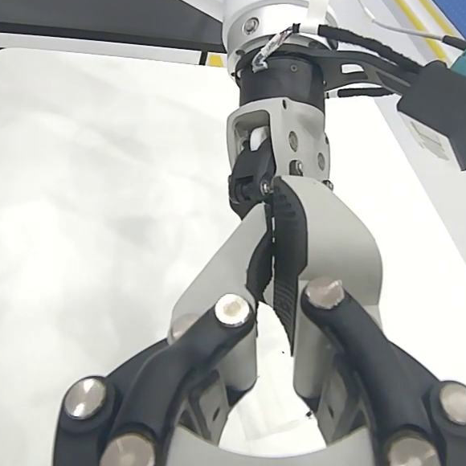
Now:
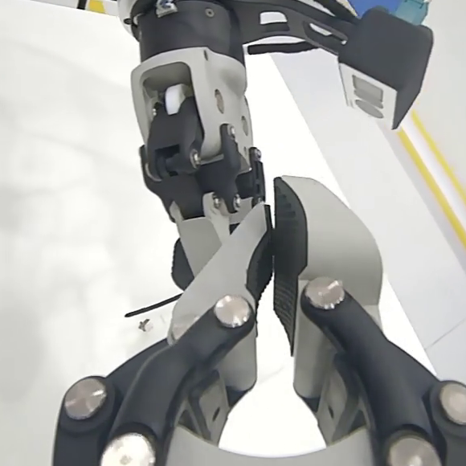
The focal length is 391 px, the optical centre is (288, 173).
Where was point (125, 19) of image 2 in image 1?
[232, 73]
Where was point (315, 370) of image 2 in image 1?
on the gripper
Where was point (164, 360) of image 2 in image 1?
on the gripper
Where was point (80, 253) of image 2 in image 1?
[197, 271]
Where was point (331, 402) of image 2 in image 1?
on the gripper
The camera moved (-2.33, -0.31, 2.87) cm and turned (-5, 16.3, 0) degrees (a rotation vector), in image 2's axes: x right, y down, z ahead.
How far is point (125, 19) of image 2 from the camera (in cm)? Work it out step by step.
Same point in image 1: (232, 73)
Lens distortion: small
Without the rotation = (232, 73) rotated by (5, -16.3, 0) degrees = (107, 25)
Shift in x = 107 - 125 = -18 px
Pixels from centre = 107 - 288 = -181 px
Depth = (focal length * move right - pixels from centre * move ahead) / shift = (391 * (-2.33) - (-181) * 2.87) / (-18) = (-911.03 - (-519.47)) / (-18) = -391.56 / (-18) = 21.8 cm
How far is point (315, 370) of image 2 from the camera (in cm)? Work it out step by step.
Same point in image 1: it moves with the camera, so can't triangulate
Estimated depth ≈ 8.6 cm
